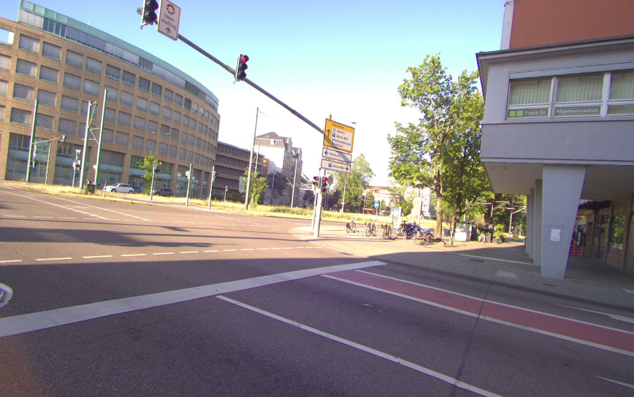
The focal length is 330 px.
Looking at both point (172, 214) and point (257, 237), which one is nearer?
point (257, 237)

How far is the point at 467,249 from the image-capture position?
21.5 m

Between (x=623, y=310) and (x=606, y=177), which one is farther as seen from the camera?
(x=606, y=177)

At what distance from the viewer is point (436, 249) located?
2006 centimetres

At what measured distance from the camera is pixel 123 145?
59.0 meters

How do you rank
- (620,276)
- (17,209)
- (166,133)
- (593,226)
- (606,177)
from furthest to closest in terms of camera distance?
1. (166,133)
2. (593,226)
3. (620,276)
4. (606,177)
5. (17,209)

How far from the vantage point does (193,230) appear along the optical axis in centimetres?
1311

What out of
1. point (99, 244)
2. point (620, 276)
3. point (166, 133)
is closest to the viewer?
point (99, 244)

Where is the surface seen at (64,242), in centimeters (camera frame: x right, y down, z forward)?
(-571, 75, 734)

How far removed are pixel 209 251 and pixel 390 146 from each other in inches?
852

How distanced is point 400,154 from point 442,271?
1806cm

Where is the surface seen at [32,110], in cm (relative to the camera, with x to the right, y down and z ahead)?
(-4317, -1401, 4913)

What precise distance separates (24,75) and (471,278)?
6512 cm

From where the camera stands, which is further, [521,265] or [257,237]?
[521,265]

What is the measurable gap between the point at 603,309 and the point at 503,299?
9.55 feet

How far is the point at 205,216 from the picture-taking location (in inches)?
833

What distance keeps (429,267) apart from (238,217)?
1643 centimetres

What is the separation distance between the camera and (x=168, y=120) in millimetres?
66793

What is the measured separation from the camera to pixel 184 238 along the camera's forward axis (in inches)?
411

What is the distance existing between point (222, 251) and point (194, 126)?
73.3 metres

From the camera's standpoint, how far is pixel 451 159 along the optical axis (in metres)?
31.2

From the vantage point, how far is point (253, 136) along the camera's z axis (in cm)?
3731

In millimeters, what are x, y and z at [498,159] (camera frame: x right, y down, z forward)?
(7090, -1820, 12852)
